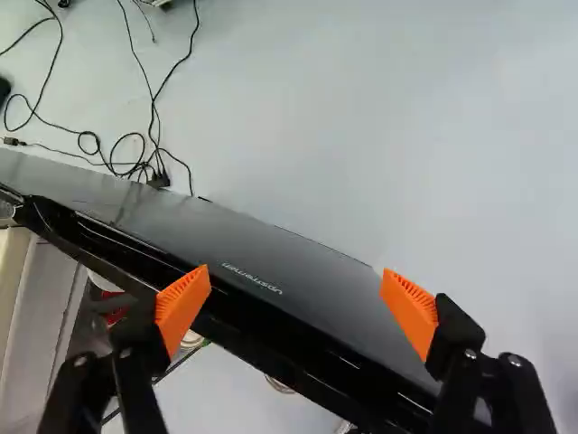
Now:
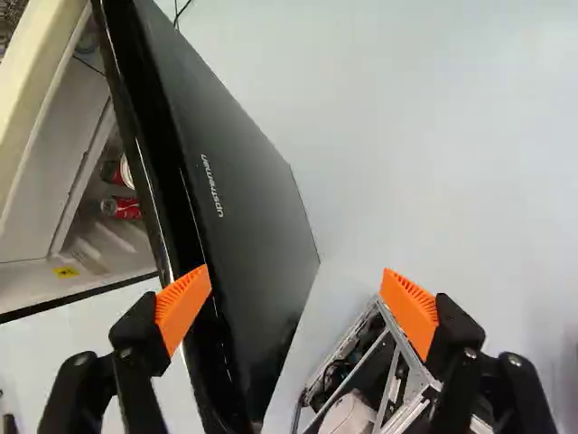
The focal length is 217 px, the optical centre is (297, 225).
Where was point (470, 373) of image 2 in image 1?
on the gripper
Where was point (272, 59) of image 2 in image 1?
[245, 129]
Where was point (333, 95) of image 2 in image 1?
[308, 156]
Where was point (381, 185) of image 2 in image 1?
[368, 237]
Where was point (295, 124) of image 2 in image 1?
[276, 187]
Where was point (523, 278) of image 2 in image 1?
[529, 313]
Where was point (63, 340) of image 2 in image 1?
hidden
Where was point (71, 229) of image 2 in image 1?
[66, 359]
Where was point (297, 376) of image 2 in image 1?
out of view
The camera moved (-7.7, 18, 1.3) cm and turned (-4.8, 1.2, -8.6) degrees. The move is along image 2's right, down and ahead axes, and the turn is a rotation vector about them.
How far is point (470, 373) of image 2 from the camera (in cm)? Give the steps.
In image 1: it moves with the camera, so can't triangulate
Depth by eye ~ 9.4 cm
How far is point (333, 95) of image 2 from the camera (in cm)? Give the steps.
In image 1: (308, 156)
Lens distortion: small
Corrected for the turn = (308, 156) rotated by (4.8, -1.2, 8.6) degrees = (316, 138)
Parallax in y = 138 - 95 = 43 px
Pixels from centre = 138 - 225 = -87 px
Depth = (focal length * move down - pixels from centre * move ahead) / parallax = (217 * 18 - (-87) * 1.3) / 43 = (3906 - (-113.1)) / 43 = 4019.1 / 43 = 93.5 cm
